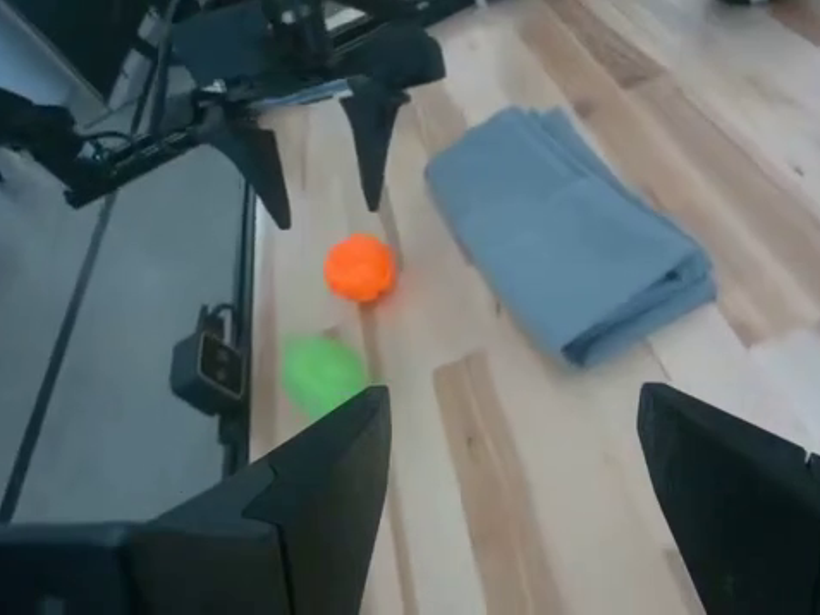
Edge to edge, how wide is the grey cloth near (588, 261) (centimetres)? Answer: 11.4 cm
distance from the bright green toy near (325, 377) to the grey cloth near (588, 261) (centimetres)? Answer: 17.8 cm
